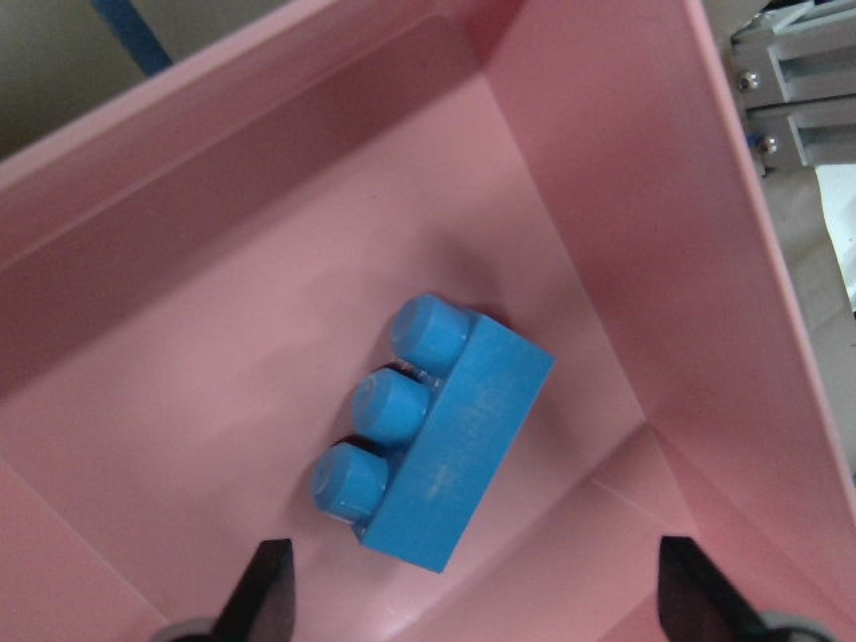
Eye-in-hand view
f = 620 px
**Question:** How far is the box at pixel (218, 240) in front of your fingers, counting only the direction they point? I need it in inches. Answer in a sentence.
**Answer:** I'd say 2.7 inches.

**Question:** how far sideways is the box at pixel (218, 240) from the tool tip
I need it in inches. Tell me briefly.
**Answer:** For the box at pixel (218, 240): 3.5 inches left.

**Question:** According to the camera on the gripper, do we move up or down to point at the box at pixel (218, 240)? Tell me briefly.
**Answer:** Should be up.

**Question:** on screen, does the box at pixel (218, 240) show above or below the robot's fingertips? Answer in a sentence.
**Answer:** The box at pixel (218, 240) appears above the robot's fingertips in the photo.

